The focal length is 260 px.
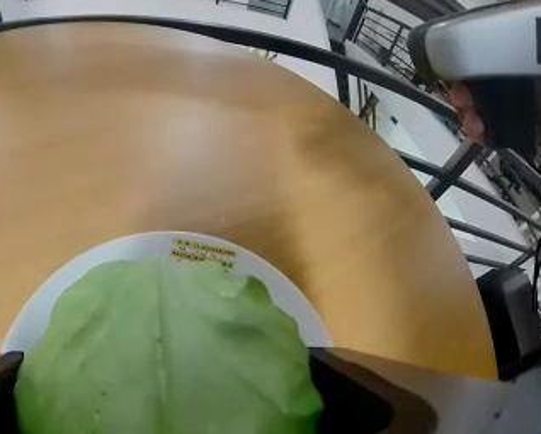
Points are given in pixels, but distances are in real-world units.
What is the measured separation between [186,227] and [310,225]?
0.263 ft

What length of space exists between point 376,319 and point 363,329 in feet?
0.043

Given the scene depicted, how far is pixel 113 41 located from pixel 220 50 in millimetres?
159

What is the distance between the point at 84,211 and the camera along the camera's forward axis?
11.7 centimetres

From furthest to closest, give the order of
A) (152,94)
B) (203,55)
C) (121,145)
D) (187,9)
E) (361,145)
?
(187,9) → (203,55) → (361,145) → (152,94) → (121,145)

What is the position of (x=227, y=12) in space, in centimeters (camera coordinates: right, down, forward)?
(-57.3, -429.4, 466.8)

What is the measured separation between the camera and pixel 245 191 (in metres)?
0.172

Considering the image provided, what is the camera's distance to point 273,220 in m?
0.165

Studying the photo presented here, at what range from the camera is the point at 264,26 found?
16.197 feet

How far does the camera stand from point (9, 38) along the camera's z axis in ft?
0.781

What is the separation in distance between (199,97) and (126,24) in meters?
0.306

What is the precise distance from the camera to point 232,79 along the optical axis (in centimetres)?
28.4

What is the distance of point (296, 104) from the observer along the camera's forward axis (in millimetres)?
286

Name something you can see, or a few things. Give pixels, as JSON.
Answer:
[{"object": "vegetable", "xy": [165, 404]}, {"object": "dish", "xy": [205, 245]}]

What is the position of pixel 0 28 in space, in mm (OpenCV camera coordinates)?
(-508, -430, 268)

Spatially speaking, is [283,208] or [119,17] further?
[119,17]

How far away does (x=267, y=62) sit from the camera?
0.357 meters
